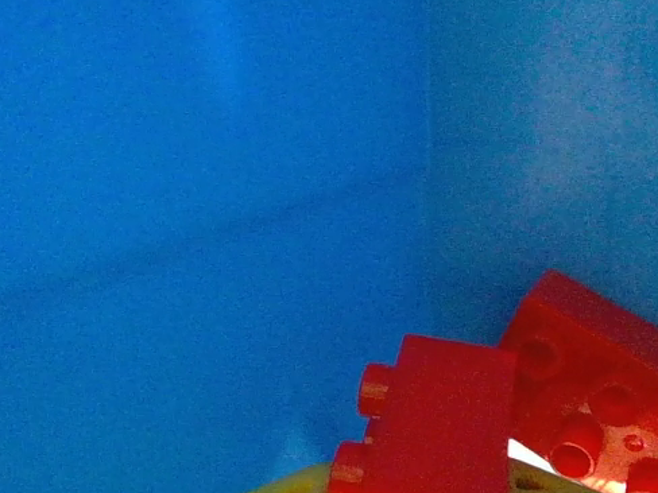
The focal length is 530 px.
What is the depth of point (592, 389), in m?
0.097
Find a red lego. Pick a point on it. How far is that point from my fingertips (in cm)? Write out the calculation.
Where the fingertips would meet: at (412, 491), depth ≈ 9.3 cm
Red lego: at (432, 431), depth ≈ 7.2 cm
Forward = object depth − fingertip depth = 7.2 − 9.3 = -2.1 cm
Right of the fingertips ≈ 0.2 cm
Down from the fingertips ≈ -1.6 cm
Distance = √(forward² + right² + down²) = √((-2.1)² + 0.2² + (-1.6)²) = 2.6 cm
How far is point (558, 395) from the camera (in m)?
0.101
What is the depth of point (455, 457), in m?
0.069
